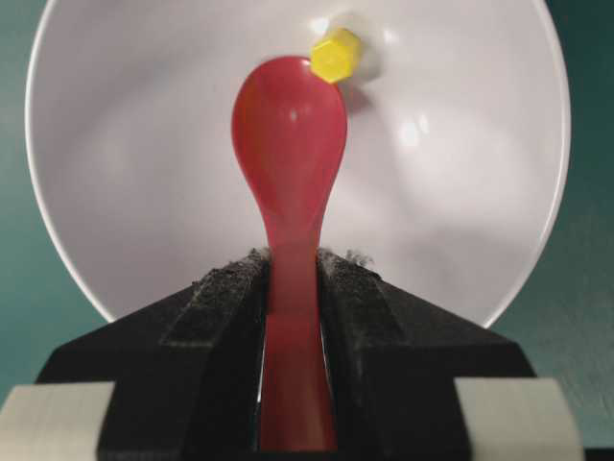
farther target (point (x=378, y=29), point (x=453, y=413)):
point (x=378, y=29)
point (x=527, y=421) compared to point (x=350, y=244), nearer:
point (x=527, y=421)
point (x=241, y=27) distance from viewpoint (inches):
8.6
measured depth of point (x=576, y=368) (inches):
9.4
